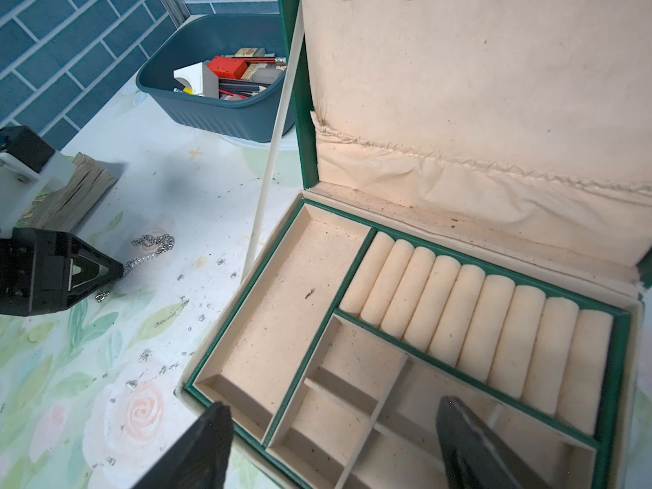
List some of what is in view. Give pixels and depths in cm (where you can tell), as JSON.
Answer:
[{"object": "box", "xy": [292, 296], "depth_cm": 20.8}, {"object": "chain", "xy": [153, 245]}]

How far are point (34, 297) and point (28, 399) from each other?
0.133m

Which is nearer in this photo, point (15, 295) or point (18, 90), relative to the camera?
point (15, 295)

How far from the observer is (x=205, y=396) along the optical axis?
0.174m

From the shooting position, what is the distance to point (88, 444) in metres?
0.236

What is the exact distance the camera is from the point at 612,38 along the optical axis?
12.7 centimetres

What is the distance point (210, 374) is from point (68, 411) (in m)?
0.186

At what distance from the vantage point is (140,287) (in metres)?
0.302

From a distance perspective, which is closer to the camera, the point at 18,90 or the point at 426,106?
the point at 426,106

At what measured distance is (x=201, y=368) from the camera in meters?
0.182

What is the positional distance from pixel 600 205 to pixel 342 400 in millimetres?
180

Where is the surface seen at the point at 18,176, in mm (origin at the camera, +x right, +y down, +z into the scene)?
(-226, -47, 205)

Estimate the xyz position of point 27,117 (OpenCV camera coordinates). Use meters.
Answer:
(-0.521, -0.205, 0.489)

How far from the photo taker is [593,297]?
15.7cm

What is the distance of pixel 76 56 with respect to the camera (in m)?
0.527

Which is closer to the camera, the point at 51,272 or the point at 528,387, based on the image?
the point at 528,387

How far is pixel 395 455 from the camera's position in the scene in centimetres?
15.0

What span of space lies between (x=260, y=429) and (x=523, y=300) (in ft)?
0.583
